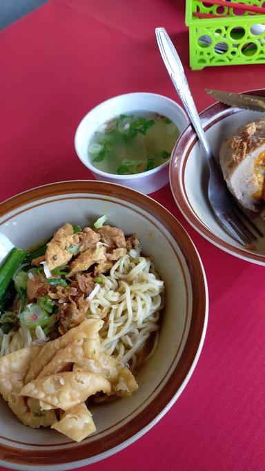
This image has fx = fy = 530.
What would a ruler say the stainless steel fork seen at (215, 176) is, lengthwise, in millimetres? No need to be exact. Tell me briefly. 188mm.
Would you mind estimating how wide the white melamine bowl seen at (128, 107) is, in millimetres? No need to be exact. Tell me briefly. Just about 91mm.
I'd like the distance from the camera to the fried wonton cracker seen at (66, 388). I need it in millimetres. No need to be exact. Tell me briefly. Looks like 353mm.
